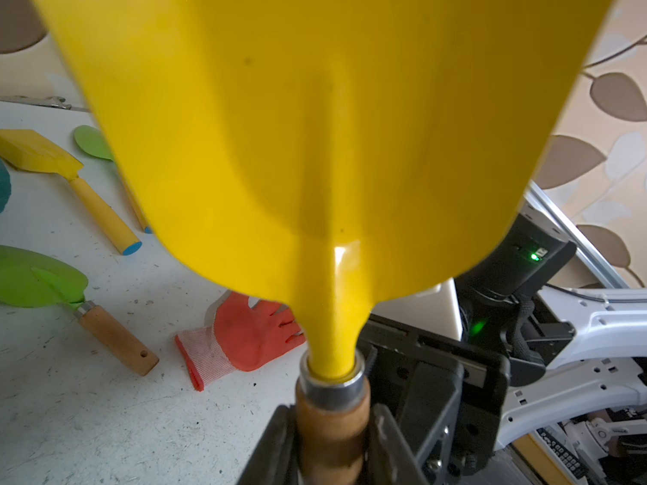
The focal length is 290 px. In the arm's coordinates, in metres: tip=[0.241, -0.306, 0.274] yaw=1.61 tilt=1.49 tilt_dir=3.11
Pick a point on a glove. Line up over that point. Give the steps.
Glove: at (251, 336)
Where the gripper would land: below the picture
Offset right in the picture ≈ 0.048 m
Offset up in the picture ≈ 0.231 m
Picture right, in the arm's axes = (cos(yaw), sin(yaw)) = (cos(1.61), sin(1.61)) = (-0.039, 0.999)
Picture up, in the arm's axes = (-sin(yaw), cos(yaw)) = (-0.999, -0.039)
Move = offset right · picture right + offset up · picture up = 0.048 · (-0.039, 0.999) + 0.231 · (-0.999, -0.039) = (-0.233, 0.039) m
Target = tip + move = (0.241, -0.306) + (-0.233, 0.039) = (0.008, -0.267) m
Length of the move = √((-0.233)² + 0.039²) = 0.236 m
Lined up to begin with (within 0.02 m)? 0.236 ≥ 0.02, so no
